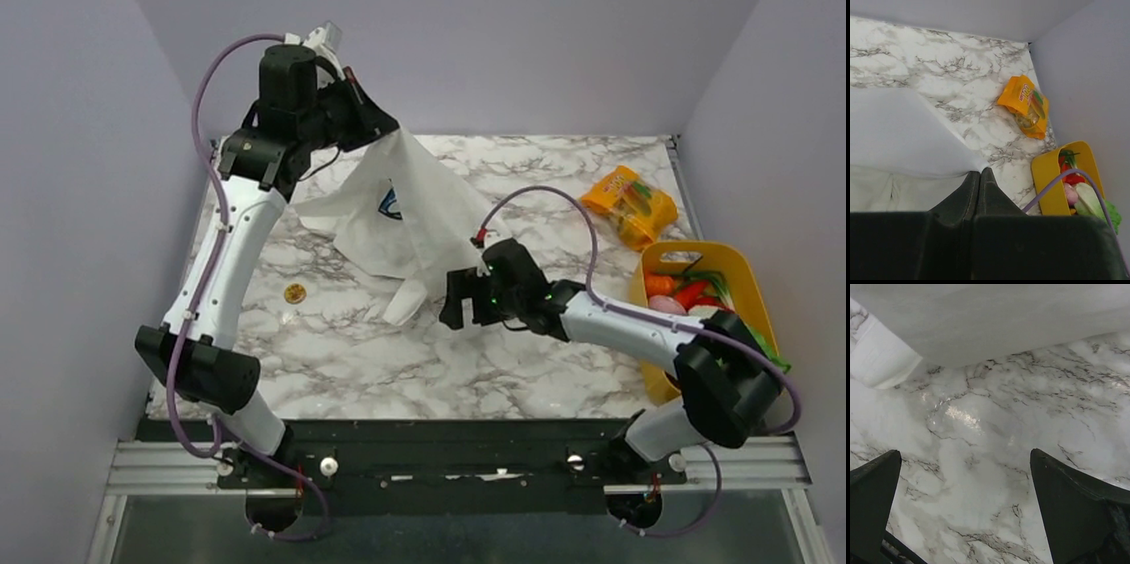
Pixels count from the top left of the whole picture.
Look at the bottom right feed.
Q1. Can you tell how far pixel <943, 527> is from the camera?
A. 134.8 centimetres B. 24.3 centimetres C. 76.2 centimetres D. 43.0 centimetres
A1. B.

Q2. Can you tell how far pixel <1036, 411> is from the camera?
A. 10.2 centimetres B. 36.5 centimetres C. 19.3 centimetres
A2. C.

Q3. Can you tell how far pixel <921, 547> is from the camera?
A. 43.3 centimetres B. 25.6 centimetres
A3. B.

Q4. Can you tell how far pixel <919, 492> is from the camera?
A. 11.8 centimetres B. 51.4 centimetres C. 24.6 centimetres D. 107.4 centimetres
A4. C.

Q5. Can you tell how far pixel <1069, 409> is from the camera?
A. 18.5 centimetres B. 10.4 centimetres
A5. A.

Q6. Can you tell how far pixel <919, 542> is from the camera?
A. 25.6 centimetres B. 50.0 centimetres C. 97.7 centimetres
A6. A.

